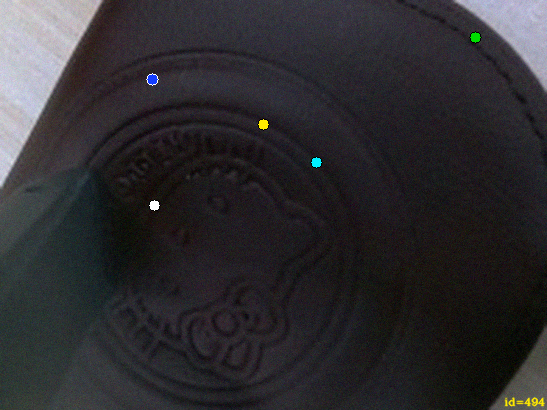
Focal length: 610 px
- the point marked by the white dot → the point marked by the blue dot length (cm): 2.0
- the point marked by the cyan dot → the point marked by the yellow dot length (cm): 1.0
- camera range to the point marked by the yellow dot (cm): 8.9
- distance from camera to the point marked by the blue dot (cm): 9.2
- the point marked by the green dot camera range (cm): 8.0
